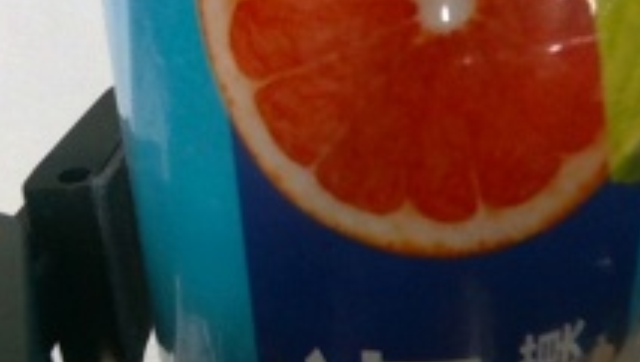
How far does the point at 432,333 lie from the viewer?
2.53 inches

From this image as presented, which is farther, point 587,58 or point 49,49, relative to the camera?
point 49,49

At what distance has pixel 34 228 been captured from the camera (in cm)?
8.1

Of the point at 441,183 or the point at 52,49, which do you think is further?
the point at 52,49

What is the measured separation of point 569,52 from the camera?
0.179 ft

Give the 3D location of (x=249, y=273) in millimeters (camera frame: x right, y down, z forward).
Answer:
(-7, 9, 65)

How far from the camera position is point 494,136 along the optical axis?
0.057 m

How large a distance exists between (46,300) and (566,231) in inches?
2.47

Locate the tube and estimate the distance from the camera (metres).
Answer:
[408,73], 0.055 metres

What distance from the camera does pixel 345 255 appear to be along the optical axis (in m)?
0.062

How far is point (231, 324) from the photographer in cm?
6.9

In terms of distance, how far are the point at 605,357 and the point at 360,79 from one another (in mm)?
42

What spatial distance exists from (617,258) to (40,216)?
0.066m

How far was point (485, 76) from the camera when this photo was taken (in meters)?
0.055

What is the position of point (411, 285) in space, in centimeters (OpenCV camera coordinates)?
(0.9, 1.0, 6.2)

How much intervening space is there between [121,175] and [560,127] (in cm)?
5.5

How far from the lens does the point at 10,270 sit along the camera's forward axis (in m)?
0.071
